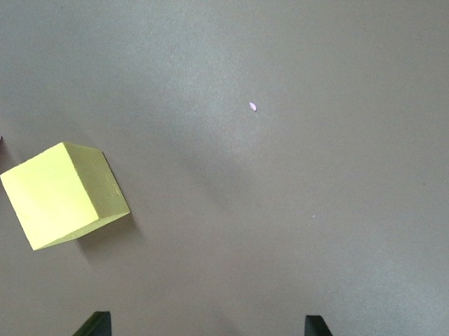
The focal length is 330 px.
Operator: How far should the end effector advance along its axis to be level with the yellow block at (61, 193), in metres? A rough figure will do.
Robot: approximately 0.08m
Operator: The gripper must shift which way to line up with the yellow block at (61, 193), left or right?
Robot: left
Operator: Which way in the onboard image, up or down, gets the tool pointing at the yellow block at (61, 193)?
Robot: up
